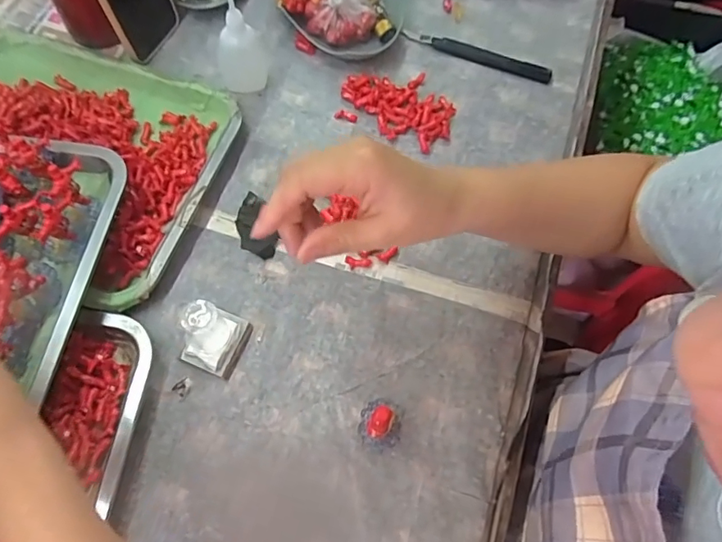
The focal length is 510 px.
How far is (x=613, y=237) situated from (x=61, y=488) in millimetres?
403

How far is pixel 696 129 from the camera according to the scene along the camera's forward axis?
0.828 metres

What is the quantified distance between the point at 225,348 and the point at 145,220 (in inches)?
5.46

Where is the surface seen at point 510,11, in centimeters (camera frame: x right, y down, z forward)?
(16.0, -28.2, 58.3)

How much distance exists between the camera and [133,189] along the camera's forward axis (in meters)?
0.441

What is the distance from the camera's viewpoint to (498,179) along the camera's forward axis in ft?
1.134

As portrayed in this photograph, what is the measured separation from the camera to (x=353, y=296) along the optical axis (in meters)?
0.427

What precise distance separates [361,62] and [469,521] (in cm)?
43.4

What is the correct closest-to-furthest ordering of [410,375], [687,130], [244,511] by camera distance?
[244,511] → [410,375] → [687,130]

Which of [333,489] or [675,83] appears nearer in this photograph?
[333,489]

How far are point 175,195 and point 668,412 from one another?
15.22 inches

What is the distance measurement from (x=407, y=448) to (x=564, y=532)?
0.120 meters

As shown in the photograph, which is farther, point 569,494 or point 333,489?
point 333,489

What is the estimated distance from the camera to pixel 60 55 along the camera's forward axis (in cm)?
49.4

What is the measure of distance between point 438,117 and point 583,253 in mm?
190

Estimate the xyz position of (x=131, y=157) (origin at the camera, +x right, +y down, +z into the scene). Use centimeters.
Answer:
(-21.1, -10.3, 45.0)

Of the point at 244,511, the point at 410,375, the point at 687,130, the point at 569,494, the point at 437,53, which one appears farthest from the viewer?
the point at 687,130

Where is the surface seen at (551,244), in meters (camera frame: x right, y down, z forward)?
(0.144, -0.019, 0.403)

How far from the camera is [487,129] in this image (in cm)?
50.9

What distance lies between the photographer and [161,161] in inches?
17.67

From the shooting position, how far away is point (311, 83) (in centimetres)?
52.3

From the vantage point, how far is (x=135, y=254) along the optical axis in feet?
1.356
